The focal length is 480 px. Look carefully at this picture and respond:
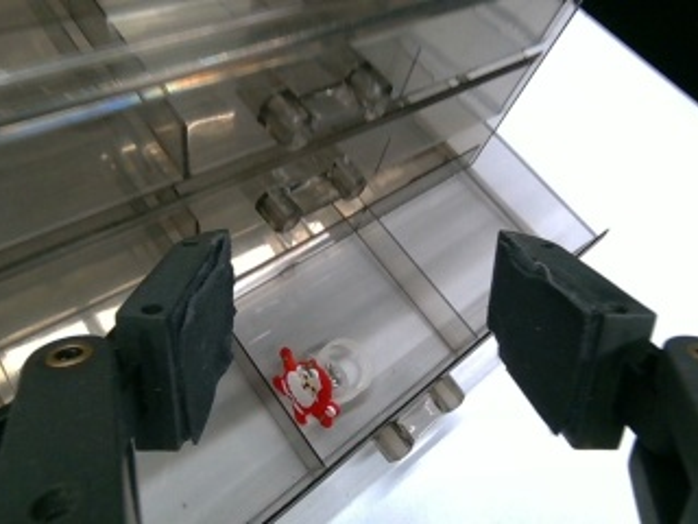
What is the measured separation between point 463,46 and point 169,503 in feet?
0.529

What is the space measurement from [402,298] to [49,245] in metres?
0.129

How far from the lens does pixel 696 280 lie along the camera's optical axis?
0.242 meters

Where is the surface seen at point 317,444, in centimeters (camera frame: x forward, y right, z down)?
(15.7, -1.1, 6.0)

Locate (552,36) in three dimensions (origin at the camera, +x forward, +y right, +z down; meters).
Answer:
(0.177, 0.075, -0.083)

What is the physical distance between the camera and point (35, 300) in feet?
0.356

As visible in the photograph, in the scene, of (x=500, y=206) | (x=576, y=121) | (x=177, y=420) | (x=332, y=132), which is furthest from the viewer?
(x=576, y=121)

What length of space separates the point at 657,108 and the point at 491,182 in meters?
0.176

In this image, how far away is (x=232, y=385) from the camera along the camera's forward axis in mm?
159

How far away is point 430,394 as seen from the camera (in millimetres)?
157

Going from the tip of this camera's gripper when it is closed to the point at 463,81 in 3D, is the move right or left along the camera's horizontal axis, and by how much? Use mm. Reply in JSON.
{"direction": "right", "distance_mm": 32}

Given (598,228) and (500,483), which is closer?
(500,483)

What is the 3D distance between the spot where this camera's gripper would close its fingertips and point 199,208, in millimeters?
48

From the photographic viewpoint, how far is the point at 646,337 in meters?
0.072

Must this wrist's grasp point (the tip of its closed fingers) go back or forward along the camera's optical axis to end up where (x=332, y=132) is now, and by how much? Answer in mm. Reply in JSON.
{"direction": "forward", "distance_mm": 21}

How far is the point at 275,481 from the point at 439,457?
57 millimetres

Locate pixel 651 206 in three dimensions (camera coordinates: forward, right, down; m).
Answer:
(0.264, 0.165, -0.031)

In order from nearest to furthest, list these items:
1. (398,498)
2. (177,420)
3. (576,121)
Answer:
(177,420), (398,498), (576,121)

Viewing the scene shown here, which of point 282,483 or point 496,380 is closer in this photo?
point 282,483

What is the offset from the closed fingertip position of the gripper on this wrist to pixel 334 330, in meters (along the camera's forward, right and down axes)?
(0.067, -0.011, 0.024)

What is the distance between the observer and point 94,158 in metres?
0.088

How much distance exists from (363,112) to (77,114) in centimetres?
6.7

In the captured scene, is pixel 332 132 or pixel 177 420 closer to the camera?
pixel 177 420

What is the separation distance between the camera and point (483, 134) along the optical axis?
0.209 metres

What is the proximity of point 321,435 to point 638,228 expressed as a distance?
200 millimetres

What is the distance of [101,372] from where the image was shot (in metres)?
0.063

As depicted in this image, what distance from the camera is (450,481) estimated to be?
0.162 m
